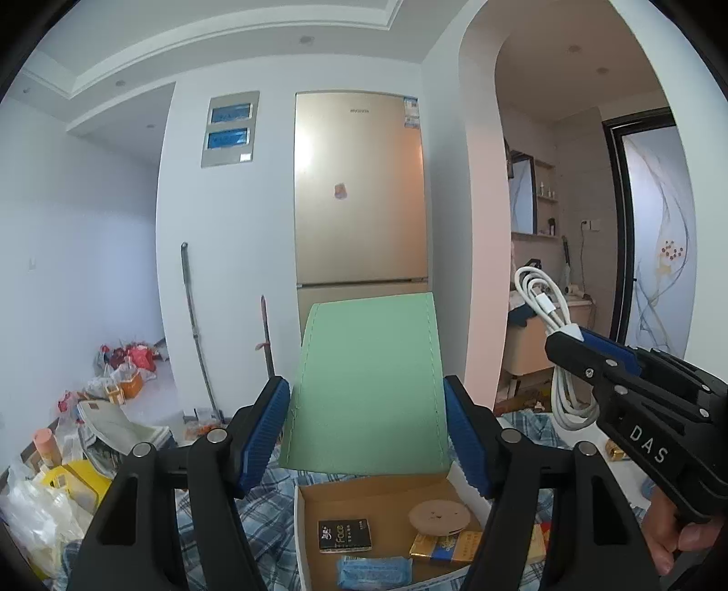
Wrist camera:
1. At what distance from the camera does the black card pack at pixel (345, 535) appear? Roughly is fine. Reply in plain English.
The black card pack at pixel (345, 535) has a depth from the camera of 26 cm.
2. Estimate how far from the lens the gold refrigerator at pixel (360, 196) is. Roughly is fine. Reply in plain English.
The gold refrigerator at pixel (360, 196) sits 101 cm from the camera.
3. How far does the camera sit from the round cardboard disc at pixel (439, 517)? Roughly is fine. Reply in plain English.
The round cardboard disc at pixel (439, 517) has a depth from the camera of 27 cm.
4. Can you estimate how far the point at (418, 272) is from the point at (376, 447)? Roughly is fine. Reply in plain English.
The straight-line distance between the point at (376, 447) and the point at (418, 272) is 105 cm.
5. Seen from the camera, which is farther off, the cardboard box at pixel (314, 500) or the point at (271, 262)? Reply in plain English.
Comparing the cardboard box at pixel (314, 500) with the point at (271, 262), the object at greater depth is the point at (271, 262).
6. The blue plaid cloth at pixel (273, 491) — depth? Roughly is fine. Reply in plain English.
The distance between the lens and the blue plaid cloth at pixel (273, 491) is 34 cm.
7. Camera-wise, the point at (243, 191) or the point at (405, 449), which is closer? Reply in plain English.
For the point at (243, 191) versus the point at (405, 449), closer to the camera is the point at (405, 449).
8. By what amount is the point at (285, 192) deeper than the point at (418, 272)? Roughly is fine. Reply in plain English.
The front-to-back separation from the point at (418, 272) back to the point at (285, 192) is 32 cm.
